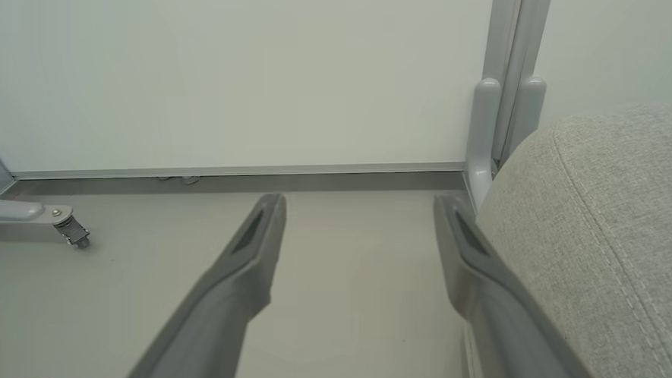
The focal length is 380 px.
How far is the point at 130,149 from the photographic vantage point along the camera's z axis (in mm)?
707

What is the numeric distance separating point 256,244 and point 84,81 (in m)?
0.700

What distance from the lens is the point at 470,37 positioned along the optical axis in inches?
20.70

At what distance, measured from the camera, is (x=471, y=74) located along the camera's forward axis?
559mm

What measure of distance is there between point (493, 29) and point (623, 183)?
15.07 inches

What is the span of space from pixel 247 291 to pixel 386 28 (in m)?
0.521

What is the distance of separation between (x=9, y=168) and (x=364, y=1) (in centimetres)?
79.6

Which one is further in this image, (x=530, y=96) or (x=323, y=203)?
(x=323, y=203)

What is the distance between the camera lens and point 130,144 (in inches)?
27.57

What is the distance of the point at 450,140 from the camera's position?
634 millimetres

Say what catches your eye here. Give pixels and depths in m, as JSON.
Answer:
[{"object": "seat", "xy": [658, 267], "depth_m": 0.169}]

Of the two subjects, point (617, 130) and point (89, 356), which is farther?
point (89, 356)

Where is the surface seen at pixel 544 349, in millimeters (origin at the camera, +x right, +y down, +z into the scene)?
(36, 28, 63)

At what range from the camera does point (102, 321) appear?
22.38 inches

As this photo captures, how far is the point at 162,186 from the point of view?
81.5cm

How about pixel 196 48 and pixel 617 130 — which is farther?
pixel 196 48

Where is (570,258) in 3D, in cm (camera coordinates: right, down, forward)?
(13.2, 3.9, 20.6)

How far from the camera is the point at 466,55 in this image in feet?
1.777
